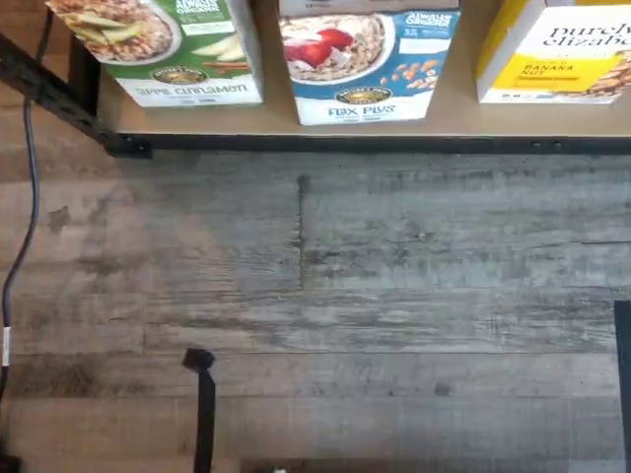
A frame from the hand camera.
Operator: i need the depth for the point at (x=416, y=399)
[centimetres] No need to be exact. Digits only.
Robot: 65
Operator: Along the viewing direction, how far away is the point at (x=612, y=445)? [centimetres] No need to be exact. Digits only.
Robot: 63
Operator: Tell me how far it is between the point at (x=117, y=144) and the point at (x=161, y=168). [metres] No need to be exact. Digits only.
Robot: 0.06
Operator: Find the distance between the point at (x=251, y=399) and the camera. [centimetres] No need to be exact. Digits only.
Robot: 66
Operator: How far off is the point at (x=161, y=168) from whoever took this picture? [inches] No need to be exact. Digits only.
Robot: 27
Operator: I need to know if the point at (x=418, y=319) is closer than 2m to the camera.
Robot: yes
